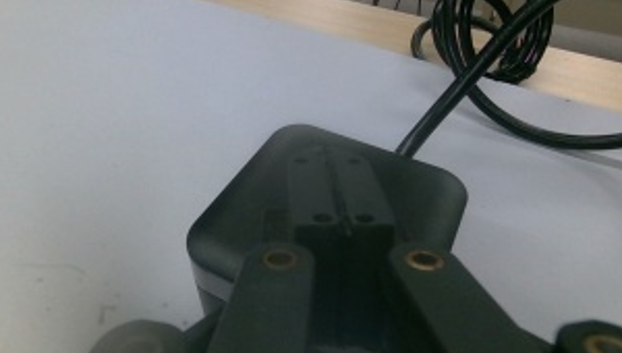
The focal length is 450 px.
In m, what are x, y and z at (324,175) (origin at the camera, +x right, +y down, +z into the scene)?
(0.003, 0.000, 0.097)

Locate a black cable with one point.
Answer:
(509, 15)

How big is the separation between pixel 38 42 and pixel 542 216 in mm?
313

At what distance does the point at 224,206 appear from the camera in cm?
11.6

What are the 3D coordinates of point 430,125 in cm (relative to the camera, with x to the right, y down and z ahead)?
(4.7, -2.0, 18.3)

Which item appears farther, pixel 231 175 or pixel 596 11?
pixel 596 11

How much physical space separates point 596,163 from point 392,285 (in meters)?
0.194

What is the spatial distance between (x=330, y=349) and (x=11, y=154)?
0.202m

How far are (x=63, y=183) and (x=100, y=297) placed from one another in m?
0.067

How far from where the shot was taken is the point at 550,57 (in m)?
0.329

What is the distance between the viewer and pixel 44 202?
0.189 meters

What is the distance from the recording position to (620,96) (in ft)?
0.974

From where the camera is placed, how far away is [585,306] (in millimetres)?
165

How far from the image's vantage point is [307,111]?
239 mm

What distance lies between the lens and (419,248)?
74mm

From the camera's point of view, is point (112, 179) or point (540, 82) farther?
point (540, 82)

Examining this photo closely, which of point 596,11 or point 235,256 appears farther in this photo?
point 596,11

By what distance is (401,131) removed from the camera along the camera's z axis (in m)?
0.229
